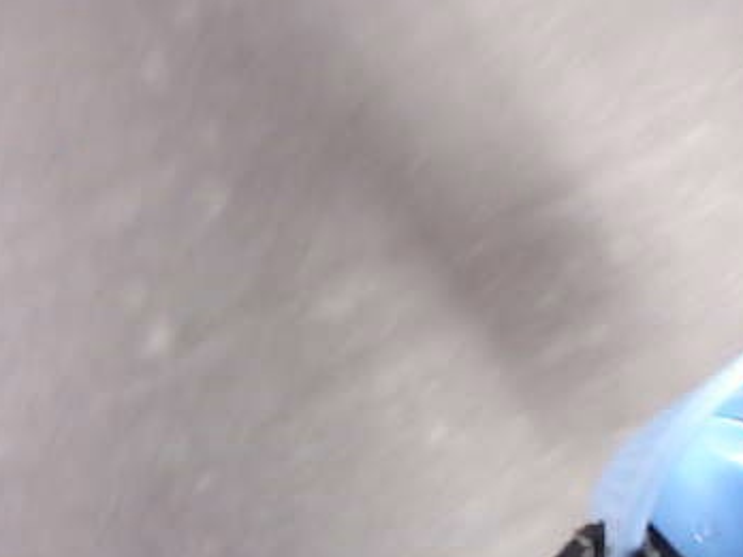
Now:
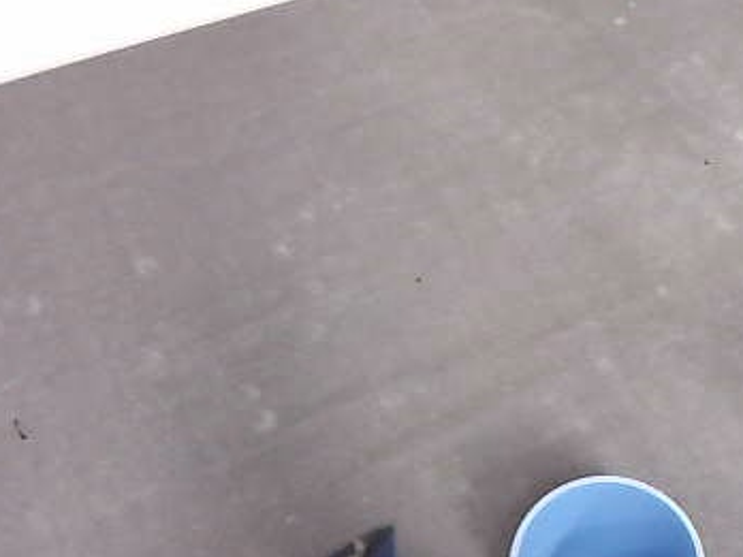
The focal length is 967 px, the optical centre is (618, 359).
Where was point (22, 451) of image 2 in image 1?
out of view
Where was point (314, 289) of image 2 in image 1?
[208, 130]
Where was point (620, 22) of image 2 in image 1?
out of view
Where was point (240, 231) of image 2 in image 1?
[91, 36]
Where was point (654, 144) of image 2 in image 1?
out of view
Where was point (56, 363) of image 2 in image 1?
out of view
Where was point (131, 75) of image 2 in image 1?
out of view
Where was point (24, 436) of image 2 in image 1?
out of view
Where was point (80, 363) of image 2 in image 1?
out of view
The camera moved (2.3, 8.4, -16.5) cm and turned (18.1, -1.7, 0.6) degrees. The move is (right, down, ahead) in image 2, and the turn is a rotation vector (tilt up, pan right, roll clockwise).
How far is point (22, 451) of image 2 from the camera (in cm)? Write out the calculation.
Match in image 1: out of view, so can't triangulate
Estimated depth ≈ 53.1 cm
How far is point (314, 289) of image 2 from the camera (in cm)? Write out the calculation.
Match in image 1: (208, 130)
Lens distortion: small
With the camera's turn undone = (208, 130) rotated by (-18.1, 1.7, -0.6) degrees = (250, 445)
Shift in y = 445 − 289 = 156 px
Pixels from centre = 445 − 359 = 86 px
Depth = (focal length × move down − pixels from centre × move ahead) ÷ shift = (967 × 8.4 − 86 × (-16.5)) ÷ 156 = (8122.8 − (-1419)) ÷ 156 = 9541.8 ÷ 156 = 61.2 cm
